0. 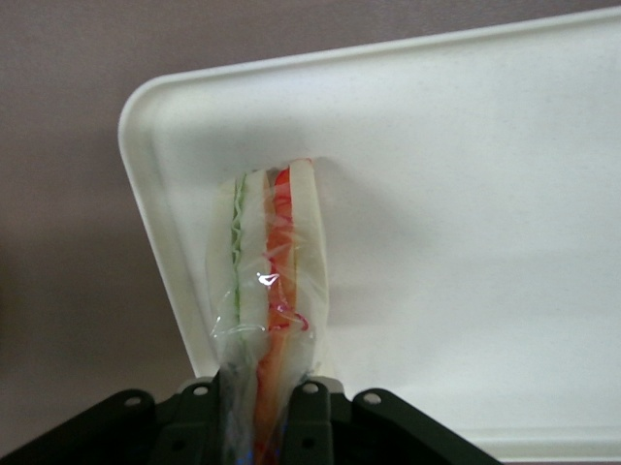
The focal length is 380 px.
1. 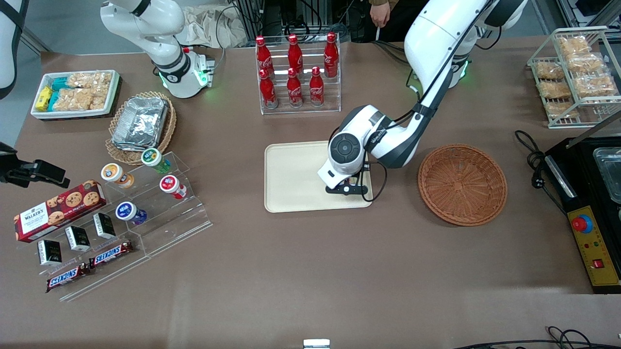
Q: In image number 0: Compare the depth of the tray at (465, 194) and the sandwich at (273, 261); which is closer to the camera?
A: sandwich
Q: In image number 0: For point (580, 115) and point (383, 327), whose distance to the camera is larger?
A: point (383, 327)
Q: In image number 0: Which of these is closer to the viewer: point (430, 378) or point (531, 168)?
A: point (531, 168)
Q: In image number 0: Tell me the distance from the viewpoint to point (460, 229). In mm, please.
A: 201
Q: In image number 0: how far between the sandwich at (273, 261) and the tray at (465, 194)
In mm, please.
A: 112
